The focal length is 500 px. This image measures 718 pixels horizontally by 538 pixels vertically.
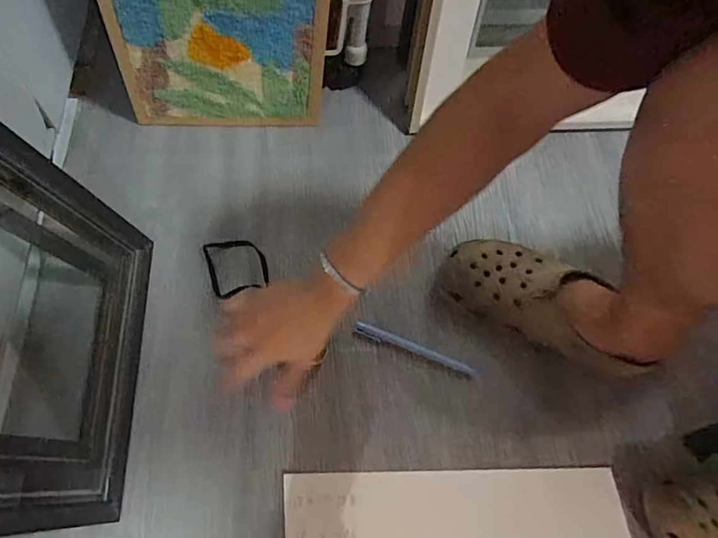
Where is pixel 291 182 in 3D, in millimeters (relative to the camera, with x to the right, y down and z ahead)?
(-97, -125, 704)

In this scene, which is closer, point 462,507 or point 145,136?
point 462,507

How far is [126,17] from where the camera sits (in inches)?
21.45

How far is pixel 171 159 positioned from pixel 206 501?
45.1 centimetres

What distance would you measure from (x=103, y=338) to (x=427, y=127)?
0.435 metres

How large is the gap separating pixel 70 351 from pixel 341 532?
0.380 m

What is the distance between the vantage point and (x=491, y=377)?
64.0cm

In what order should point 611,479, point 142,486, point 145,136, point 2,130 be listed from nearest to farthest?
point 2,130 < point 142,486 < point 611,479 < point 145,136

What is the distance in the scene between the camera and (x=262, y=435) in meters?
0.588

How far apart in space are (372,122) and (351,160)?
0.264ft

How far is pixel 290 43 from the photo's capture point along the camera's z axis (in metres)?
0.614

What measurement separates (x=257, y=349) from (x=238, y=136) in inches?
14.59

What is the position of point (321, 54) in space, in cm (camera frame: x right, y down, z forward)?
(-5.0, -28.5, 64.3)

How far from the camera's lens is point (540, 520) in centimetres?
60.6

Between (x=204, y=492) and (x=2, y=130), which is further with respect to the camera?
(x=204, y=492)

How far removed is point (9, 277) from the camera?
1.818ft

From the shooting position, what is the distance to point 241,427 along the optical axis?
59.0 centimetres

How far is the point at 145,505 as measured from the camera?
1.815ft

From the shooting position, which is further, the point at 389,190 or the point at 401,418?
the point at 401,418

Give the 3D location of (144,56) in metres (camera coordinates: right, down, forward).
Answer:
(-0.282, -0.280, 0.598)

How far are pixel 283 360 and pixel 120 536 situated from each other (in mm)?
267

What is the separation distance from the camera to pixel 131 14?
0.541 m

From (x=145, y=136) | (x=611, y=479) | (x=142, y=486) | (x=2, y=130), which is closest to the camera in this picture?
(x=2, y=130)
